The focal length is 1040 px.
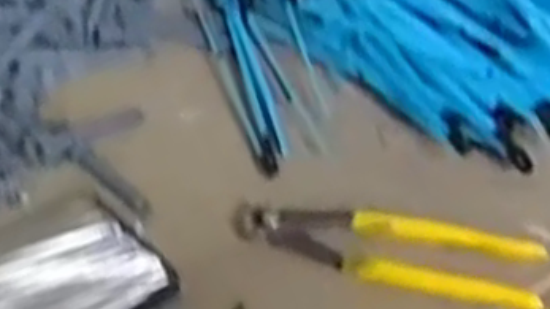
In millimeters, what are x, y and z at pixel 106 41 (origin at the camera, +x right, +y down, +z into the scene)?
(-120, -80, 739)

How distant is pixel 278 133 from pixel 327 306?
0.146 m

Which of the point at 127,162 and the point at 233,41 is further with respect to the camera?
the point at 233,41

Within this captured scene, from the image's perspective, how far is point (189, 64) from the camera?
735 millimetres

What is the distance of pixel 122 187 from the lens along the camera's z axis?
63.2cm

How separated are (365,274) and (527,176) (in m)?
0.128

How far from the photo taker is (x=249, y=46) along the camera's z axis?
2.406 ft

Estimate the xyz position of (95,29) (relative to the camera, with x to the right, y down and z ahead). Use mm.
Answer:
(-128, -90, 740)

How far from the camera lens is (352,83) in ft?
2.310

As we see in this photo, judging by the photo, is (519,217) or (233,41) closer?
(519,217)

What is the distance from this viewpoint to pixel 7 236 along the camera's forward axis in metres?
0.598

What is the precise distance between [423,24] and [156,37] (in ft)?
0.640

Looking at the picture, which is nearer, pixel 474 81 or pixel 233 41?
pixel 474 81

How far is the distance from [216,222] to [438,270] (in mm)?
133

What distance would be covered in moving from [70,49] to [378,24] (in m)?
0.215

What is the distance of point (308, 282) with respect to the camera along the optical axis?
1.907 feet

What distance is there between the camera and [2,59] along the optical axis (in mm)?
713

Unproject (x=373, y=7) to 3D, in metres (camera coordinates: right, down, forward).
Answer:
(0.065, -0.098, 0.695)

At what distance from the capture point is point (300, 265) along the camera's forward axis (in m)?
0.591

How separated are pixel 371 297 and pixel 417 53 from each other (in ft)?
0.606

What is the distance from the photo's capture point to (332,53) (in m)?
0.710
